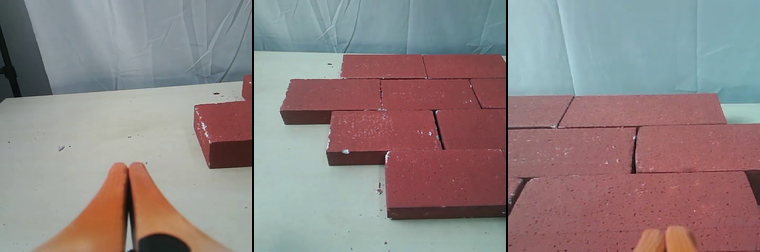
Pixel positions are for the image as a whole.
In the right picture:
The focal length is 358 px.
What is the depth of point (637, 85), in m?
0.70
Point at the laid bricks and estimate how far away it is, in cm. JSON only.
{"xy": [633, 208], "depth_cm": 35.0}
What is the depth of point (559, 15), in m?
0.64
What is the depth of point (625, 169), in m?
0.41
